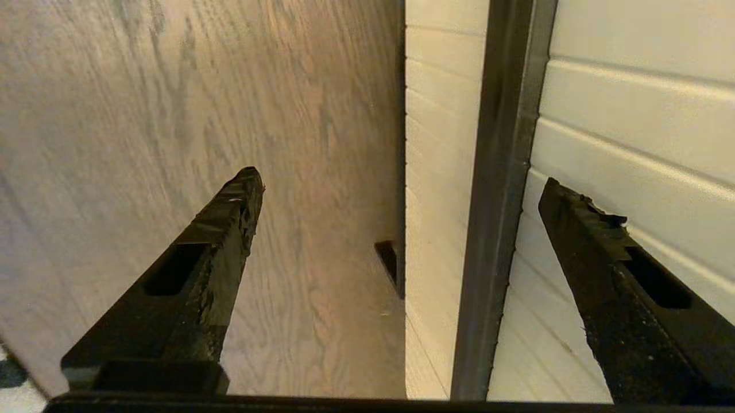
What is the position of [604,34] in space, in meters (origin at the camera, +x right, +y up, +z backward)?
(0.068, 0.050, -0.106)

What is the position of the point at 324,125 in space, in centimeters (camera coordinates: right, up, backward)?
(-5.0, 9.1, -40.9)

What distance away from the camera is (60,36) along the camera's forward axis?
30.9 centimetres

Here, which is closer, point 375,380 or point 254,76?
point 254,76

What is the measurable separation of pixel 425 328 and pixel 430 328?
16mm

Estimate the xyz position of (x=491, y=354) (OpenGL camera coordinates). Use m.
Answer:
(0.069, -0.083, -0.208)

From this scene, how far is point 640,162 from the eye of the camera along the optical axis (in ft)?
0.338

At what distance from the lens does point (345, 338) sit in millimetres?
564

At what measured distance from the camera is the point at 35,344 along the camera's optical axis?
0.423 metres

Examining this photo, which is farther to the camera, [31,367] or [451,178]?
[31,367]

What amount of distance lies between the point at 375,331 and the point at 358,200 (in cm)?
23.1

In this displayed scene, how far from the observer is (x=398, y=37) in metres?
0.389

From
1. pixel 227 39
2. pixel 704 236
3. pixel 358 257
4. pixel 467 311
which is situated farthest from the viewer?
pixel 358 257

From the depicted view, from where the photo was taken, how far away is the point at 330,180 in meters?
0.440

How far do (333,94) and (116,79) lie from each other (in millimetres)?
202

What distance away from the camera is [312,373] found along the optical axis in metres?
0.577

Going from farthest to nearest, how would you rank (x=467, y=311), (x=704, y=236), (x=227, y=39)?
1. (x=227, y=39)
2. (x=467, y=311)
3. (x=704, y=236)

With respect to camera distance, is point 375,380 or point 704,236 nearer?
point 704,236

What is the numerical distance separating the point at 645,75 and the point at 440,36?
0.140 metres

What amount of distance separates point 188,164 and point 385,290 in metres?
0.314

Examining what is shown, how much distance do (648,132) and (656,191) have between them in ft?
0.053

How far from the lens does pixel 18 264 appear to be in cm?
37.9

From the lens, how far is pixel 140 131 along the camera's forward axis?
0.357 metres
